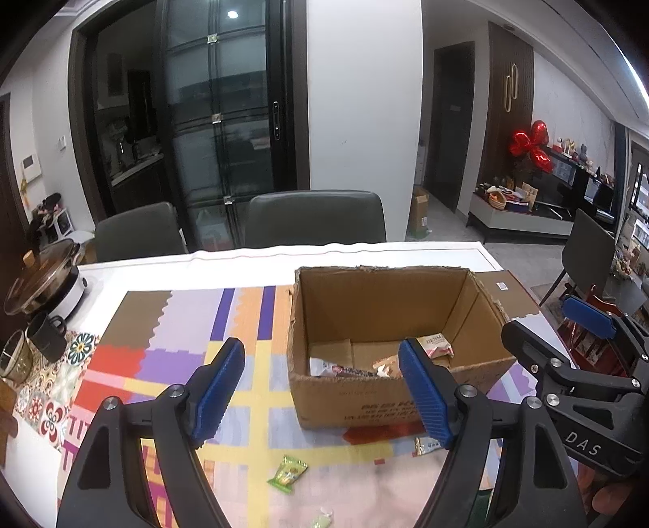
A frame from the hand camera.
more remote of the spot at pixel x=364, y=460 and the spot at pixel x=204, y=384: The spot at pixel x=364, y=460.
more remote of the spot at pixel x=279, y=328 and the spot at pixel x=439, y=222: The spot at pixel x=439, y=222.
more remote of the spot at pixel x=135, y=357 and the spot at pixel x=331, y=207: The spot at pixel x=331, y=207.
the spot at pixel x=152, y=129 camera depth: 2416 mm.
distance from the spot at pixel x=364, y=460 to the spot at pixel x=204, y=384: 269 mm.
